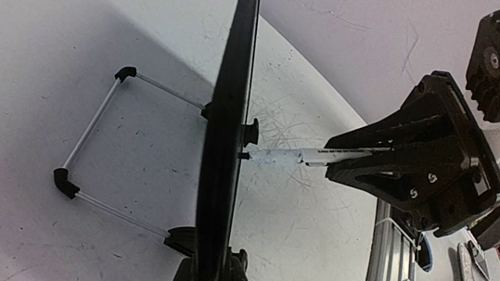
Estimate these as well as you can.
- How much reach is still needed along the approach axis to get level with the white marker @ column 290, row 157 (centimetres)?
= 7.6
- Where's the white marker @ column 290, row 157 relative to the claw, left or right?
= right
